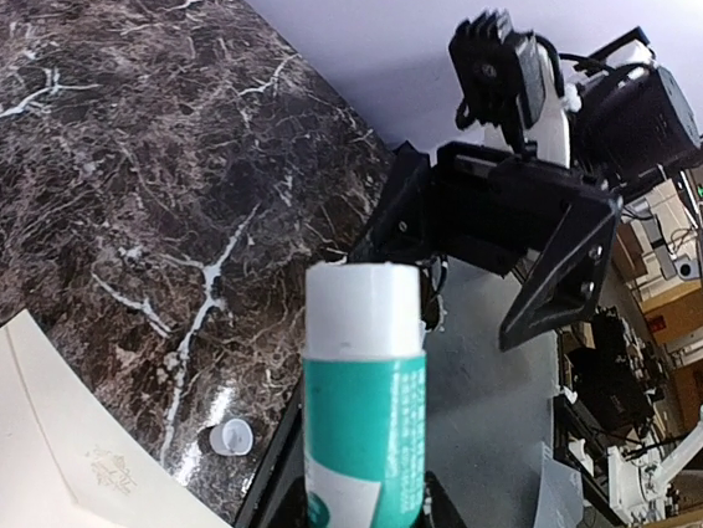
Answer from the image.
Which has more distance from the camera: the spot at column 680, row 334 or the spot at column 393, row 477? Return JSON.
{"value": "spot at column 680, row 334"}
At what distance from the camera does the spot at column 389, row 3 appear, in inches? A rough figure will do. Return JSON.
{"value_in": 23}
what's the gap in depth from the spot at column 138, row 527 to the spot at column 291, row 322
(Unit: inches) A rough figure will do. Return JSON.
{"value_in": 7}
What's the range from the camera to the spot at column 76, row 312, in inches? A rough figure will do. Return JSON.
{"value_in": 9}
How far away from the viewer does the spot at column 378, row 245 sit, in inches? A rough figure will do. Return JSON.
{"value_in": 9}
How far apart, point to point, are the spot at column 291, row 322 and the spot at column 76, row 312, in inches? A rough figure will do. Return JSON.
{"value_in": 7}
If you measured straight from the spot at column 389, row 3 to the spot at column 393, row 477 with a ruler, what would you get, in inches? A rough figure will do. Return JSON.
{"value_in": 27}
